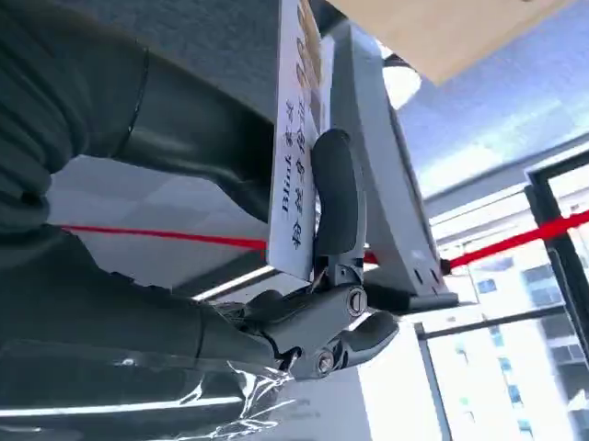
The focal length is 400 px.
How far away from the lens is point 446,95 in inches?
79.92

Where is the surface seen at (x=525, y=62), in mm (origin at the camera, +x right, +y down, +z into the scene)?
(1137, -777, 1860)

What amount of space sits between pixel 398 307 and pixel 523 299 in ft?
9.52

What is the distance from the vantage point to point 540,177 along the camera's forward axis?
3261 millimetres

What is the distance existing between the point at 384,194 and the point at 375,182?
0.153ft

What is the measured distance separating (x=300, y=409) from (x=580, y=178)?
2979mm

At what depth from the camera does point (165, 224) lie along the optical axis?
3256 mm

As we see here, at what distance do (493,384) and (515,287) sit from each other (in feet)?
2.92

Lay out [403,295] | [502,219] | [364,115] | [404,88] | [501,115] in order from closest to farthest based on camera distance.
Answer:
[403,295] → [364,115] → [404,88] → [501,115] → [502,219]

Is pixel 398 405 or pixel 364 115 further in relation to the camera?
pixel 398 405

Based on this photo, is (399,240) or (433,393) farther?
(433,393)

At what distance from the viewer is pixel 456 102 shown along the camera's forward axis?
2.11m

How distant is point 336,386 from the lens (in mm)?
3020

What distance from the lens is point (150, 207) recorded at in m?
2.90

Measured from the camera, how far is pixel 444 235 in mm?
3914

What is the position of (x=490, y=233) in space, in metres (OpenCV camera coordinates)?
(1.872, 0.127, 3.643)

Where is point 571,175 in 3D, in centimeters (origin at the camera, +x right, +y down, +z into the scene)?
(232.1, -38.4, 314.4)

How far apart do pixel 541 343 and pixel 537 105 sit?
2.04 metres

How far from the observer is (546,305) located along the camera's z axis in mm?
3185

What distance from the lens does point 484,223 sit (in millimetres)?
3658

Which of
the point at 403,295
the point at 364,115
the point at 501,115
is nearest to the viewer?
the point at 403,295

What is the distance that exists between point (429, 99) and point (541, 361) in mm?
2529
